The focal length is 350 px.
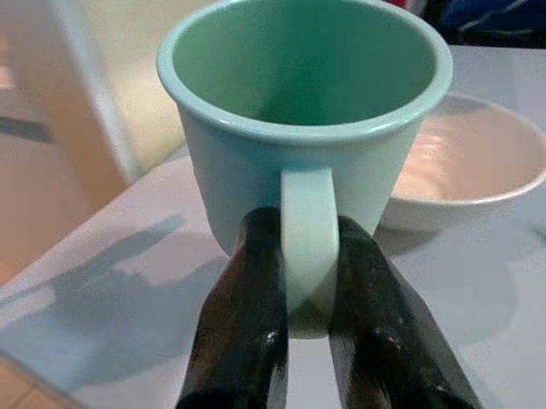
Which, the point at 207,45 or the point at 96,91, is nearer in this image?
the point at 207,45

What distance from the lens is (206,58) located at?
0.387ft

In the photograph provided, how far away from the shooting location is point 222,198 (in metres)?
0.104

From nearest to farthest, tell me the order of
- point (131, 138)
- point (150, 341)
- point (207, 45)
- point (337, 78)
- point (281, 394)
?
1. point (281, 394)
2. point (207, 45)
3. point (337, 78)
4. point (150, 341)
5. point (131, 138)

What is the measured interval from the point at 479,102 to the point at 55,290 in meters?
0.310

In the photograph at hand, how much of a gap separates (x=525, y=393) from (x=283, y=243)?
153 mm

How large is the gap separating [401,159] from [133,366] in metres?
0.160

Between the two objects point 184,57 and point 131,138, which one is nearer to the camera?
point 184,57

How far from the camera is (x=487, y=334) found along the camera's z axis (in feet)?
0.563

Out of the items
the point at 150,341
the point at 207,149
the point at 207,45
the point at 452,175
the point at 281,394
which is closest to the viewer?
the point at 281,394

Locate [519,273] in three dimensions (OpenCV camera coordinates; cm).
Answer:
(14.1, 4.2, 19.7)

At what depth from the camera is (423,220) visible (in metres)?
0.208

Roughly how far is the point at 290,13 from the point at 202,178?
2.67 inches

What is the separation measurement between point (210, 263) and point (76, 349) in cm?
8.3

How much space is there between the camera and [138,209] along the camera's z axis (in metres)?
0.264

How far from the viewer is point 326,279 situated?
0.071 meters

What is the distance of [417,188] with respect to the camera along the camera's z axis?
0.831 feet

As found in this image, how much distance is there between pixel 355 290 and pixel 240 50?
10.1 cm

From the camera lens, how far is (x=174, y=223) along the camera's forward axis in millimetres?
249

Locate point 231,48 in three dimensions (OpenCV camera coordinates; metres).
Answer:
(-0.015, -0.055, 0.125)

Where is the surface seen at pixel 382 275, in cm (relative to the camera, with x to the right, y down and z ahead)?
(2.0, 1.4, 6.4)

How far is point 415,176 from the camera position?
10.33 inches

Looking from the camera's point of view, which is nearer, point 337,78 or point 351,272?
point 351,272
